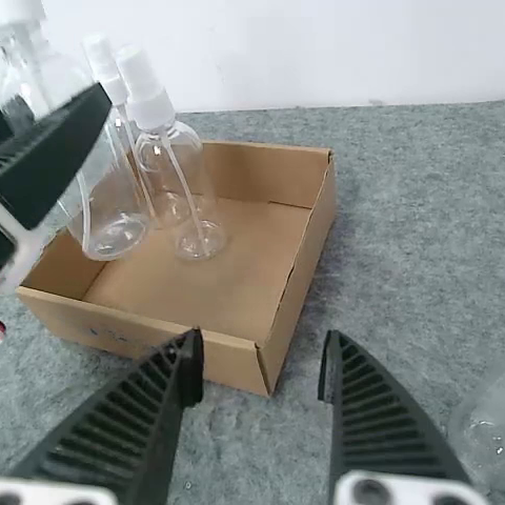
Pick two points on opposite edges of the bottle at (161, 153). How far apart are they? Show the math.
Physical size ~ 4.1 cm
Edge pixels: (137, 160), (201, 143)
Size in pixels = sqrt((201 - 137)**2 + (160 - 143)**2) = 66 px
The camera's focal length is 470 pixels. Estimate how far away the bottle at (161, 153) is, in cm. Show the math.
Distance = focal length * physical size / size in pixels = 470 * 4.1 / 66 = 29.2 cm
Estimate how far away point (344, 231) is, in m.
0.353
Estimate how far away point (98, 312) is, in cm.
26.7
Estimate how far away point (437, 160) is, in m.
0.388
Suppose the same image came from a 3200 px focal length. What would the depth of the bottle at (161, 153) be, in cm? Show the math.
Distance = focal length * physical size / size in pixels = 3200 * 4.1 / 66 = 198.8 cm
